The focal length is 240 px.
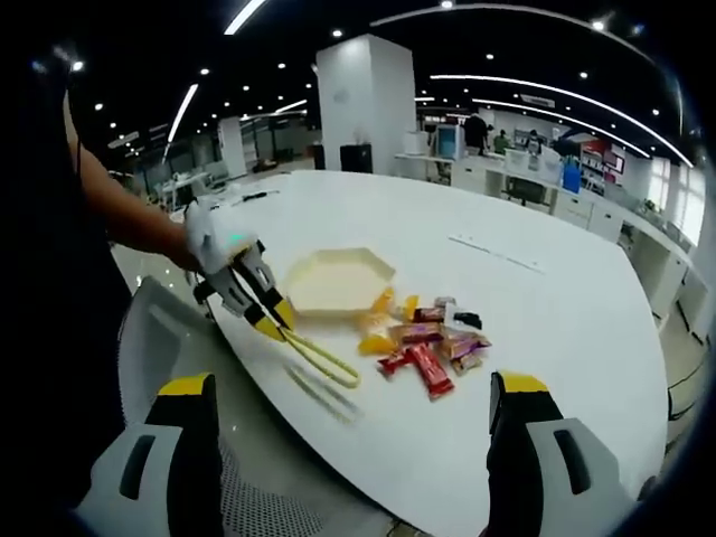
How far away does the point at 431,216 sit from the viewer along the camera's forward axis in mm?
762

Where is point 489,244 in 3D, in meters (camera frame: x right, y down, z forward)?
(0.379, -0.080, 0.579)

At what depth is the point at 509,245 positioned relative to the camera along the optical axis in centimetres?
56.8

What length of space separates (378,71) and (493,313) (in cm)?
327.6

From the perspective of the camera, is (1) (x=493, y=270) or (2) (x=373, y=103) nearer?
(1) (x=493, y=270)

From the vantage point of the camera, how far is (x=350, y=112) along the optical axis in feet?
8.786

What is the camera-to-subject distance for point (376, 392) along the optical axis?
274 millimetres

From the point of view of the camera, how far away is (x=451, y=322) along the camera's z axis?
344 mm

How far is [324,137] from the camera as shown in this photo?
3.177 m

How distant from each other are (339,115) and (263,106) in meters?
3.868

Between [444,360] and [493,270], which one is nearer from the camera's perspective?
[444,360]

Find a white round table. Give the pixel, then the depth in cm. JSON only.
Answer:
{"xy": [526, 291], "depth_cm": 40.2}

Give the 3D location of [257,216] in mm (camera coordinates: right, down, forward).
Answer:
(-393, -235, 904)

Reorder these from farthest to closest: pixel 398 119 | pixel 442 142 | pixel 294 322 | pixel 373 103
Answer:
pixel 398 119, pixel 373 103, pixel 442 142, pixel 294 322

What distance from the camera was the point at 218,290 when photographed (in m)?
0.255

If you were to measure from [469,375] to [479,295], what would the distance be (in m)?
0.187

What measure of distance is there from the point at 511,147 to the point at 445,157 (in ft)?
14.452

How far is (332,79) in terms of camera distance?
255.6cm
